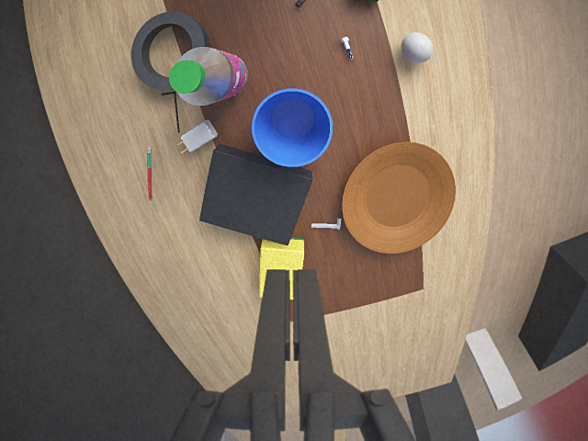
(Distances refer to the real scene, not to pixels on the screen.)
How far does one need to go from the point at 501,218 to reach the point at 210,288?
4.622 ft

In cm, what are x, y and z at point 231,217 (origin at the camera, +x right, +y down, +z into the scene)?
(-9.0, -0.5, 41.0)

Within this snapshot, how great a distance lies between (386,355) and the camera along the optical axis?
62.7cm

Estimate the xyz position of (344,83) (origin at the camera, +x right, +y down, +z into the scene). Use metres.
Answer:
(0.068, -0.184, 0.355)

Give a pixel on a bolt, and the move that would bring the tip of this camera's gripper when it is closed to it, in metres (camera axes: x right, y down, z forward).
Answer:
(346, 46), offset (0.069, -0.249, 0.210)

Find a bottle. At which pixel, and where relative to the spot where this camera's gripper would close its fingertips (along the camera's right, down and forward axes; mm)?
[208, 76], offset (-77, -155, 119)

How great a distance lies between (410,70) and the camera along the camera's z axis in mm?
343

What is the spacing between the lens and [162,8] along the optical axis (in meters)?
0.30

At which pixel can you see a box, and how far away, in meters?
(254,195), 0.394 meters

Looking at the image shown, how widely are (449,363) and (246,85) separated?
82.7 cm

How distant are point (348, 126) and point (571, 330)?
2.08 metres

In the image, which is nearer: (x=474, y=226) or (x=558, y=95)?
(x=474, y=226)

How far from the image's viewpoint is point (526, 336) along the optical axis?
5.193 feet

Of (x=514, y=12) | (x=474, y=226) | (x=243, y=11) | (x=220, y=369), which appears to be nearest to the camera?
(x=243, y=11)

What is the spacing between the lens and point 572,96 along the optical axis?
88.7cm

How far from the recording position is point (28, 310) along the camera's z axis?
13.44 inches

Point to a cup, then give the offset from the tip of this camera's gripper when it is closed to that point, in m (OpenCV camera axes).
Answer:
[292, 128], offset (-0.001, -0.150, 0.267)

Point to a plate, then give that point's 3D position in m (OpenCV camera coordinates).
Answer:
(399,197), at (0.163, -0.035, 0.429)

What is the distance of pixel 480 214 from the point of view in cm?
44.6

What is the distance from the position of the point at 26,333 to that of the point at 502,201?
174.6cm

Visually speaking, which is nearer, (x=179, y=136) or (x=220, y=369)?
(x=179, y=136)

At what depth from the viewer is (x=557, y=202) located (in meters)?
1.17

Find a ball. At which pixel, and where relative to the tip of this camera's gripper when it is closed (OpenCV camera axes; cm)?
(417,48), offset (15.4, -23.8, 17.8)
